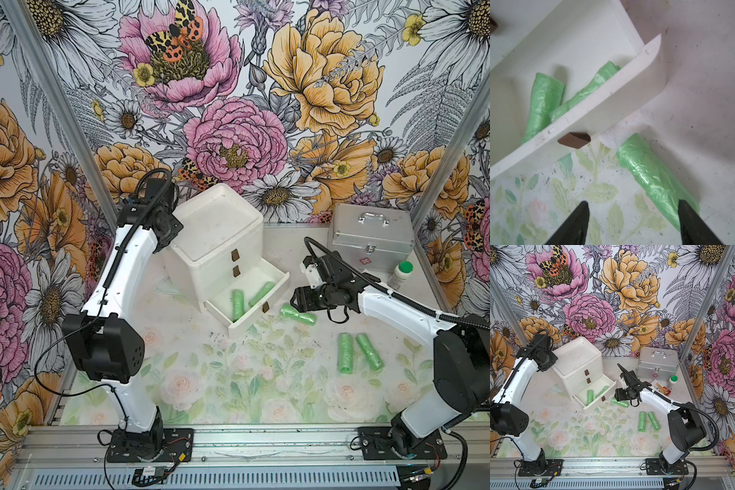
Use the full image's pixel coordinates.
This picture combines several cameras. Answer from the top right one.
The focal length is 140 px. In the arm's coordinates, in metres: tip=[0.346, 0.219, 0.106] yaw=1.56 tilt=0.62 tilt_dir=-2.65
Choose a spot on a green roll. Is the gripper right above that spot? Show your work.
Green roll: pixel (648, 176)
Spot straight below the gripper: (650, 181)
Gap right in the image ≈ -0.003 m
Gap up in the image ≈ 0.005 m
Image right, in the arm's axes = (cos(yaw), sin(yaw)) = (cos(1.56), sin(1.56)) = (0.011, 1.000)
Image up, in the arm's axes = (-sin(yaw), cos(yaw)) = (-1.000, 0.011)
Move = gap right × image right + gap up × image up = -0.003 × (0.011, 1.000) + 0.005 × (-1.000, 0.011) = (-0.005, -0.003) m
Goal = tip + move = (0.346, 0.219) + (-0.005, -0.003) = (0.341, 0.216) m
Distance to move = √((-0.005)² + (-0.003)²) = 0.006 m
Lined up (within 0.02 m)? 0.006 < 0.02, so yes
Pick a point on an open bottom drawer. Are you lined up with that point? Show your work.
Open bottom drawer: pixel (609, 99)
Spot straight below the gripper: (650, 181)
Gap right in the image ≈ -0.033 m
Gap up in the image ≈ 0.078 m
Image right, in the arm's axes = (cos(yaw), sin(yaw)) = (cos(1.56), sin(1.56)) = (0.011, 1.000)
Image up, in the arm's axes = (-sin(yaw), cos(yaw)) = (-1.000, 0.011)
Move = gap right × image right + gap up × image up = -0.033 × (0.011, 1.000) + 0.078 × (-1.000, 0.011) = (-0.078, -0.032) m
Goal = tip + move = (0.346, 0.219) + (-0.078, -0.032) = (0.268, 0.187) m
Distance to move = √((-0.078)² + (-0.032)²) = 0.084 m
Lined up (within 0.02 m)? 0.084 ≥ 0.02, so no
